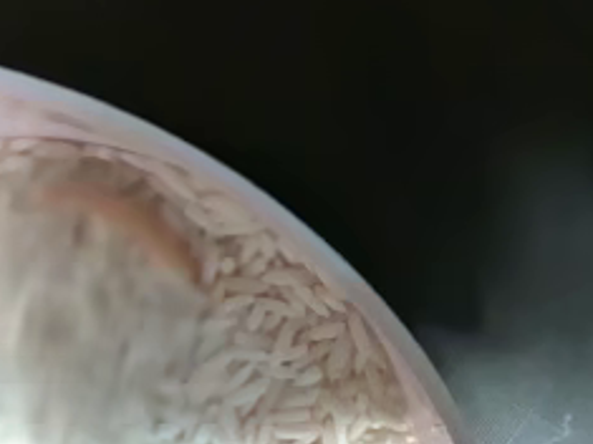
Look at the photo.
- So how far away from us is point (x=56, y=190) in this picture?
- 11.4 cm
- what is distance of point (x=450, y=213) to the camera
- 11.0 cm
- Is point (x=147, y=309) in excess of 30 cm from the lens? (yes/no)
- No
